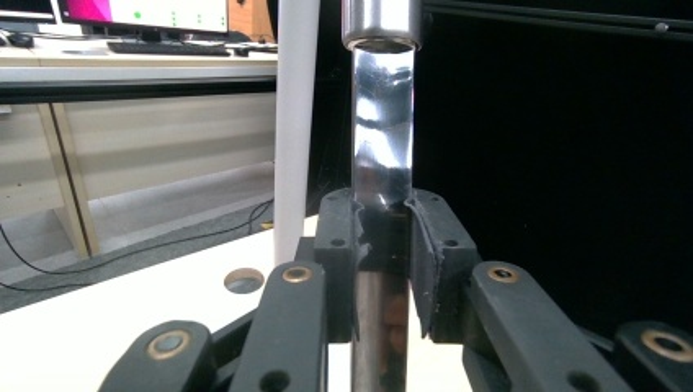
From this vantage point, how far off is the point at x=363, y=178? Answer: 10 cm.
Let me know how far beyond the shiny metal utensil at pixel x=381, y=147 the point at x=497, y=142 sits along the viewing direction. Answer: 99 cm.
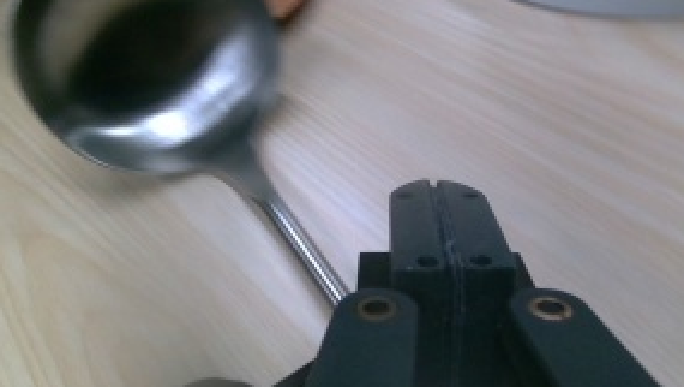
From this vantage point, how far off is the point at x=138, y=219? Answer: 16 cm.
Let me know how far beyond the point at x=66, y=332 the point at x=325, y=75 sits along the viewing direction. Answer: 3 cm.
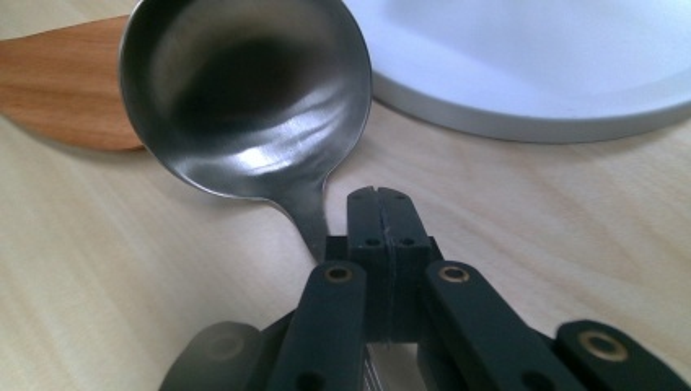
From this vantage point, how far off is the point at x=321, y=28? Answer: 10 cm.
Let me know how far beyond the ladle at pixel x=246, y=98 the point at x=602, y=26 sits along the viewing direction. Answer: 3 cm.
